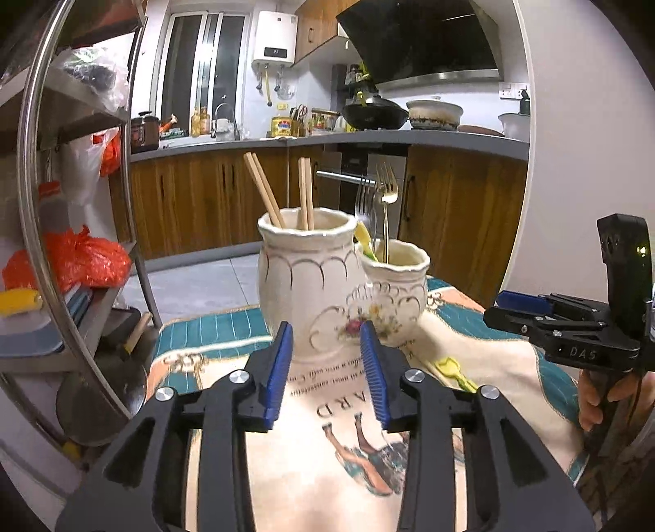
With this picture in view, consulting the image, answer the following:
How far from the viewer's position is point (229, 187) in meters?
1.466

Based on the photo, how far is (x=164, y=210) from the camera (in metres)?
1.310

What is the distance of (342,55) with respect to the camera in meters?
1.360

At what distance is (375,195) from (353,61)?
1914mm

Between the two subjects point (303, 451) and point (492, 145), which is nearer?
point (303, 451)

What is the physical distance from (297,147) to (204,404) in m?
1.565

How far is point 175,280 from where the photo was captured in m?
1.365

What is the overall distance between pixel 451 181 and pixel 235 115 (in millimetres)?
1940

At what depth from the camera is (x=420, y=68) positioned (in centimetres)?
97.7

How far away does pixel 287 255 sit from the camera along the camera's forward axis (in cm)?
18.8

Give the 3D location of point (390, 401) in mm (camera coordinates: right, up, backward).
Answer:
(20, -40, -67)

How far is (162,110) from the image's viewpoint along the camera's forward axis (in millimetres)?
1475

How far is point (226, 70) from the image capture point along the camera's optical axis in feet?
5.165

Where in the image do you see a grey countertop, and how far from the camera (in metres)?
(409,139), 0.647 metres

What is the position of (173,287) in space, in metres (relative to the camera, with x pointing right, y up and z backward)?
(-0.890, -0.113, -1.292)

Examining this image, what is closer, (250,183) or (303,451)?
(303,451)

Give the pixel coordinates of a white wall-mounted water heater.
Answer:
(275, 49)

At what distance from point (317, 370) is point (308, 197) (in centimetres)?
16.7

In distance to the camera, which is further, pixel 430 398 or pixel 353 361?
pixel 353 361
